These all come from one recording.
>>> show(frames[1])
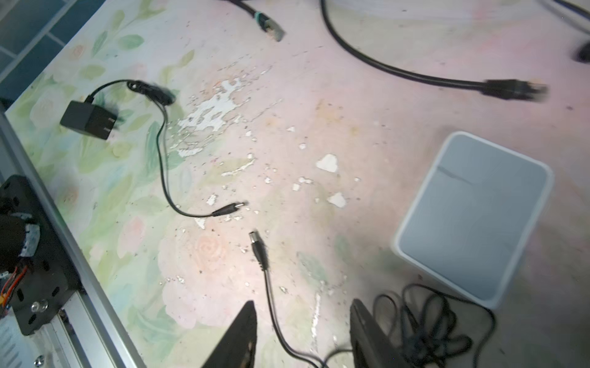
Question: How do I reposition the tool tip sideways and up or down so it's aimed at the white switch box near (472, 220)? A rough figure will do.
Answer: The move is 13 cm to the right and 0 cm up.

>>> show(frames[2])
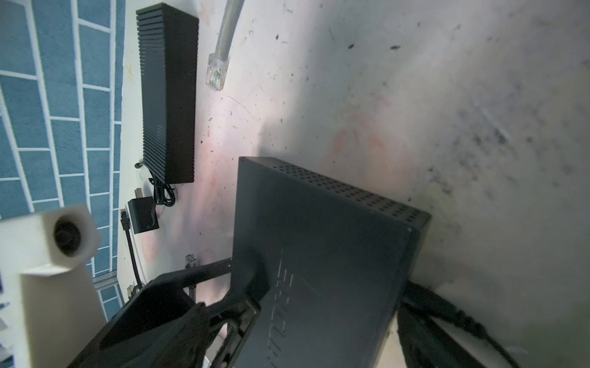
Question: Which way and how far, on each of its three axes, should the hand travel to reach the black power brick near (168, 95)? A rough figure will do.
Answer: 11 cm to the left, 8 cm up and 14 cm forward in the gripper frame.

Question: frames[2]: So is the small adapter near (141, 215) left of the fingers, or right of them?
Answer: Confirmed: left.

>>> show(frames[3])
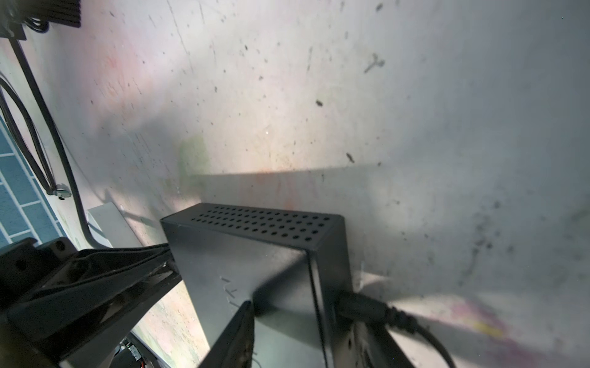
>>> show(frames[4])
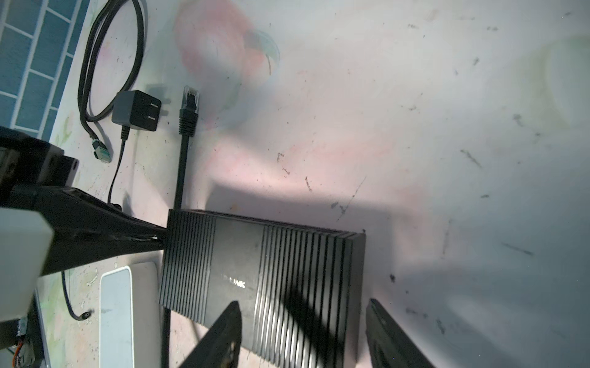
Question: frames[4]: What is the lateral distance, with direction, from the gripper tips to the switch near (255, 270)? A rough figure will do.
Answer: My estimate is 2 cm to the left.

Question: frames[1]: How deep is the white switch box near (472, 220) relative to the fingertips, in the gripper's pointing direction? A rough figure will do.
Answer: 6 cm more.

